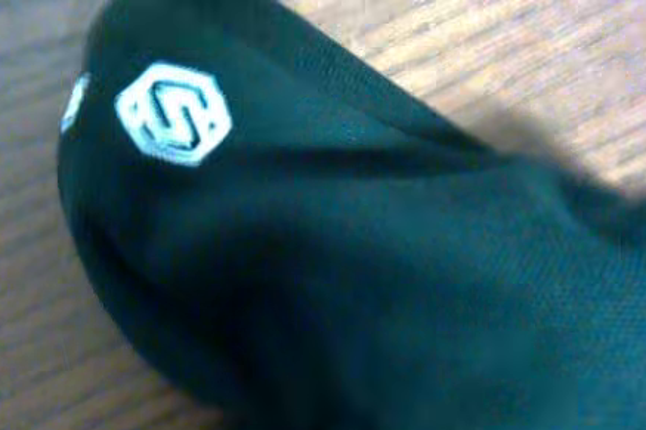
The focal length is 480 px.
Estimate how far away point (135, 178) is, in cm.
9.6
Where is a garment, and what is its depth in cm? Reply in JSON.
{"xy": [466, 331], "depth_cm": 10.0}
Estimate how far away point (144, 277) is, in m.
0.096
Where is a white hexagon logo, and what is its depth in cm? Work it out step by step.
Position in the image: (170, 105)
Opposite edges: (142, 75), (210, 151)
Span in pixels = sqrt((210 - 142)^2 + (151 - 75)^2) = 102 px
Physical span ≈ 2.0 cm
Distance from the camera = focal length * physical span / span in pixels = 480 * 2.0 / 102 = 9.4 cm
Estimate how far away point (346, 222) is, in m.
0.099
